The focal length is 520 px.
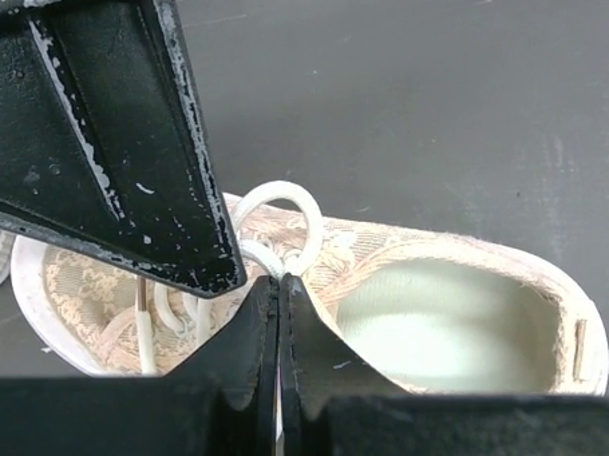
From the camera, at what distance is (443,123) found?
9.79 inches

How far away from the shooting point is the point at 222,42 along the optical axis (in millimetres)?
286

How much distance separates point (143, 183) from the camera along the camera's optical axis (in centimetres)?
11.8

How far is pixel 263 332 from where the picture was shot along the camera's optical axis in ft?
0.335

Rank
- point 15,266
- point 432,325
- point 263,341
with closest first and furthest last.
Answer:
point 263,341 < point 432,325 < point 15,266

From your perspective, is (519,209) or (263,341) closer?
(263,341)

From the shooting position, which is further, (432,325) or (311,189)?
(311,189)

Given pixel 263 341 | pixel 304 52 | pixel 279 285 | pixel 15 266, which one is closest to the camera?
pixel 263 341

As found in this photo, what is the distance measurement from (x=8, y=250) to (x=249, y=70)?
0.531ft

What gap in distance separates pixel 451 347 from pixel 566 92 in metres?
0.133

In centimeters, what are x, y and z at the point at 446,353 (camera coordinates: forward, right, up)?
(18.6, 4.9, -4.4)

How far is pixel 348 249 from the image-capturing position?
6.68 inches

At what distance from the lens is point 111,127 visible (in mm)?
111

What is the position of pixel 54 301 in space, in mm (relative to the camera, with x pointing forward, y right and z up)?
(216, -106, -31)

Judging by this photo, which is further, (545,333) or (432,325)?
(432,325)

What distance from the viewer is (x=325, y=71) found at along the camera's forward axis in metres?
0.268

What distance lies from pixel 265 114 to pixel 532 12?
13.7cm

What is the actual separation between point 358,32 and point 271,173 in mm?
86

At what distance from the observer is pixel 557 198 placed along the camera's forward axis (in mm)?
230

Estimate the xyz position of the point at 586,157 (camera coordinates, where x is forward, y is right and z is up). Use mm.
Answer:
(231, 122, 31)

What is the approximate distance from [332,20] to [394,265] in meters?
0.160

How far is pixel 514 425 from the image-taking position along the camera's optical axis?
0.033 m

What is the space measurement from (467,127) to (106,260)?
183mm
